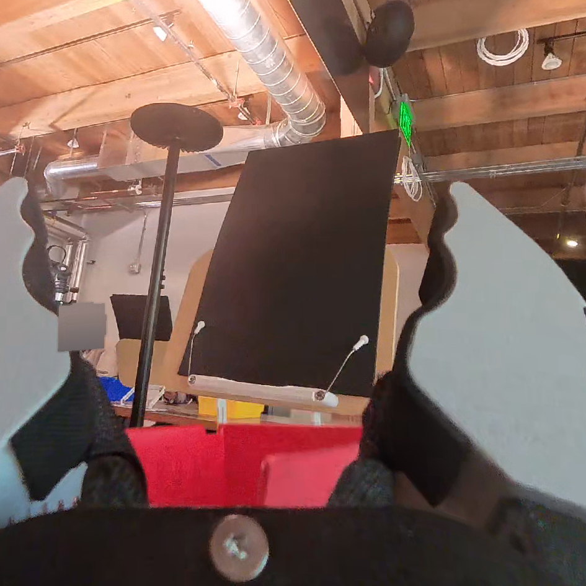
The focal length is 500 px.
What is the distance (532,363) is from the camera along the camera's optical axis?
0.082 metres

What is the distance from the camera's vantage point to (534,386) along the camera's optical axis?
3.12 inches

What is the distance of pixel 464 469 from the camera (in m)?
0.071

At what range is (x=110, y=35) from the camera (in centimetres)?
361.5

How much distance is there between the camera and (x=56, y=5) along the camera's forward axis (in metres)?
2.812

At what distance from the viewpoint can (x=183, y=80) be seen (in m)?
3.911

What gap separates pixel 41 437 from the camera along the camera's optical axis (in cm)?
6.8

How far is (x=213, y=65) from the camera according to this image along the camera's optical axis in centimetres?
384.4

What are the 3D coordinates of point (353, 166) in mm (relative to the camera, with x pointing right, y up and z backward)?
(92, 215, -805)

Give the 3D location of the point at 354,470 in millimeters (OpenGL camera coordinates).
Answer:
(7, -20, -68)
